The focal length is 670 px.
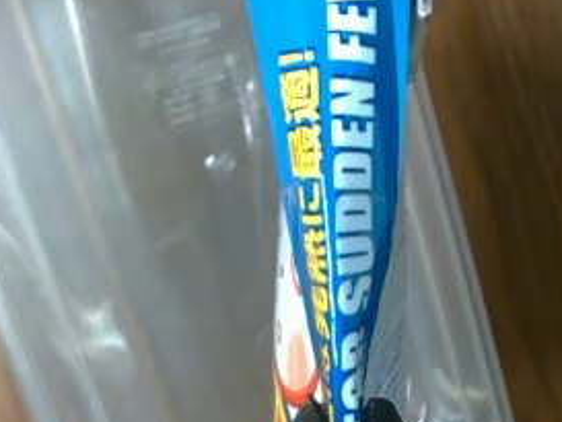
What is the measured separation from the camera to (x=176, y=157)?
28.7 centimetres

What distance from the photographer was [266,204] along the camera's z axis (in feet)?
0.96

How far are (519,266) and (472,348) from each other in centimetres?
4.4

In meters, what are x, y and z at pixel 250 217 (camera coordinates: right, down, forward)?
(-0.012, 0.003, 0.292)

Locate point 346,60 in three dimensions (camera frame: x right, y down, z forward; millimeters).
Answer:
(8, -18, 78)

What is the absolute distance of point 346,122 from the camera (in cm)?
7.8

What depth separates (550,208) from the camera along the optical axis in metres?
0.30

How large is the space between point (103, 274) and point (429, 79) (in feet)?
0.54

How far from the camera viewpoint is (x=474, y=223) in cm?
29.7

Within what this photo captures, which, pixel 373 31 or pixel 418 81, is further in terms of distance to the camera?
pixel 418 81

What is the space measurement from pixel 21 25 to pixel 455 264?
0.21 metres

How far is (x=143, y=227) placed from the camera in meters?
0.29

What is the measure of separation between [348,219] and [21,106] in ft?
0.78

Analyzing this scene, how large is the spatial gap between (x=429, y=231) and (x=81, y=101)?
158 millimetres

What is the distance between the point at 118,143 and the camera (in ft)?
0.93

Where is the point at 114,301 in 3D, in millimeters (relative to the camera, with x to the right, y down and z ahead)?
(-70, 39, 294)

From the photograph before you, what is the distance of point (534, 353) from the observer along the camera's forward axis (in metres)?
0.31

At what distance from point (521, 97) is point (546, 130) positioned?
0.063 feet

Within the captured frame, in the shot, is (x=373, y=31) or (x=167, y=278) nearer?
(x=373, y=31)

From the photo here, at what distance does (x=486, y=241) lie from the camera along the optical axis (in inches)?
11.75

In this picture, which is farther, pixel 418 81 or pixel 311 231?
pixel 418 81
